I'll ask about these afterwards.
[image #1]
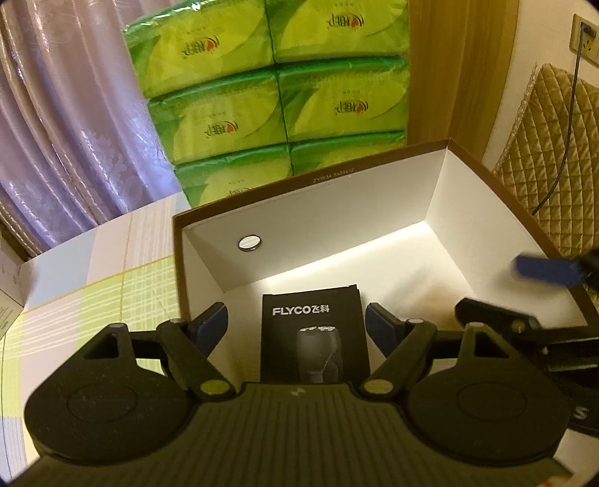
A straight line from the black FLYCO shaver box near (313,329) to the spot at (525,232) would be 18 cm long.
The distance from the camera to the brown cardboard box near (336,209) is 24 cm.
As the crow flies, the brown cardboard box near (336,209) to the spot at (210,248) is 11 cm.
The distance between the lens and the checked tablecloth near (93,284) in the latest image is 30 cm.
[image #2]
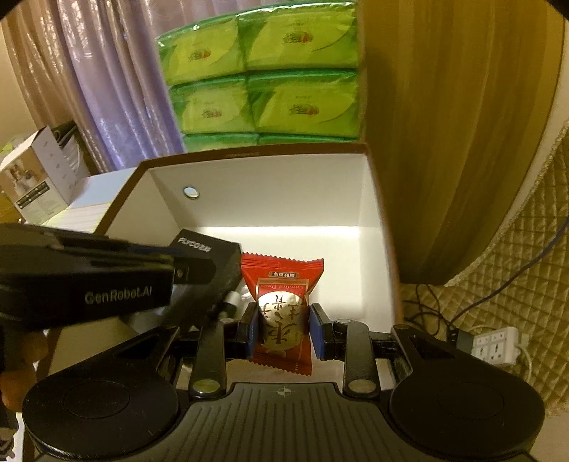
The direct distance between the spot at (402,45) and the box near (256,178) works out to 30 cm.
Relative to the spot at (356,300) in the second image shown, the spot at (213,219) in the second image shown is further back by 8 cm.
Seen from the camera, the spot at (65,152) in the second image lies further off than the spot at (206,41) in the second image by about 79 cm.
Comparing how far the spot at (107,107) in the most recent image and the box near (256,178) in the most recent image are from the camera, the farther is the spot at (107,107) in the most recent image.
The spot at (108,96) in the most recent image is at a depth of 104 cm.
